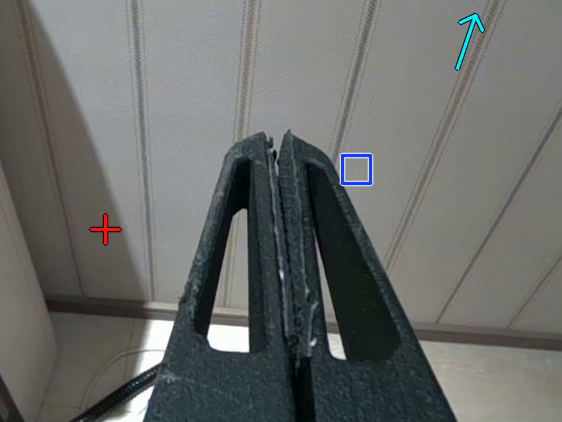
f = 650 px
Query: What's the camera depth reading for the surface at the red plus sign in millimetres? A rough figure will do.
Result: 1141mm
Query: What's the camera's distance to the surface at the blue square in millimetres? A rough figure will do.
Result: 1056mm
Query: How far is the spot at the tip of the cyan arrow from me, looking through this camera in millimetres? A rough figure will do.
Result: 836mm
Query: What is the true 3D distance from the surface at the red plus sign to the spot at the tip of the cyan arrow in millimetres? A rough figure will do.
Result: 696mm
